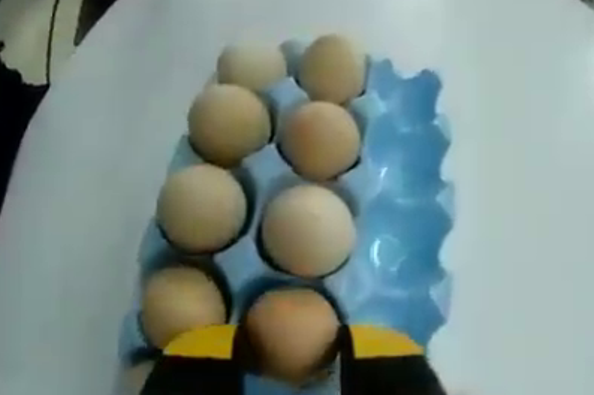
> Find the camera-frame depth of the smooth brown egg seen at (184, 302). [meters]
0.11
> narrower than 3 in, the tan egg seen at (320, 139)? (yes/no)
yes
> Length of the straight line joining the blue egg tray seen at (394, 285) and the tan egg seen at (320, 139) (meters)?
0.08
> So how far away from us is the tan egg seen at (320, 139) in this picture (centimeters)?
14
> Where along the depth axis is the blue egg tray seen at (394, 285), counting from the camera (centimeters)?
14
